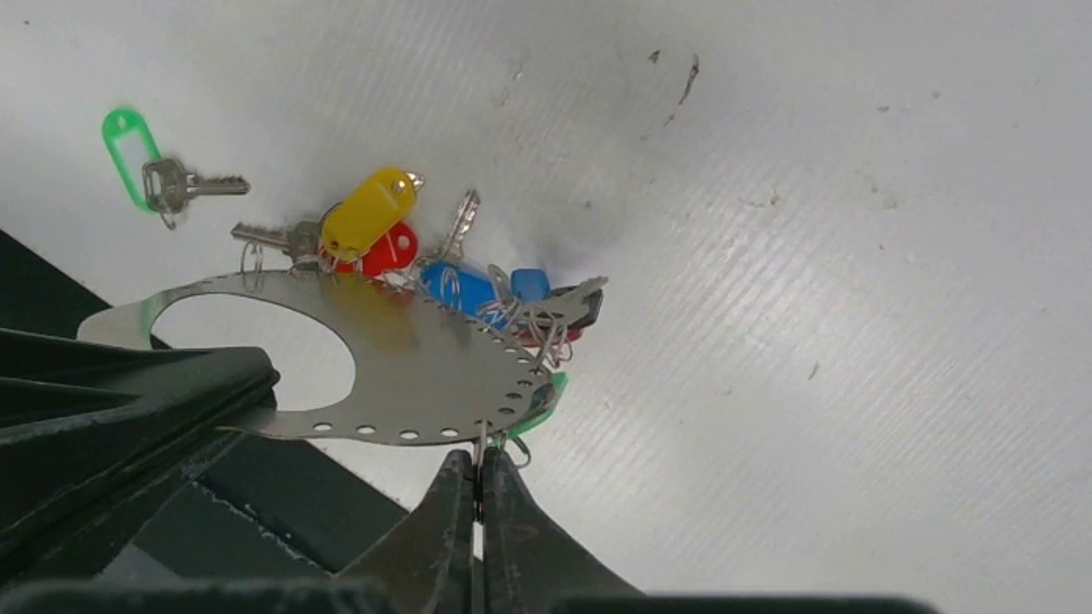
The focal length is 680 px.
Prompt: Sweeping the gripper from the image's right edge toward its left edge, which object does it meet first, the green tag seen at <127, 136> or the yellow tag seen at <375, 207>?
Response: the yellow tag

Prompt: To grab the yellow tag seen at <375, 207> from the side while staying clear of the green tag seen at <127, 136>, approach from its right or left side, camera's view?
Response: right

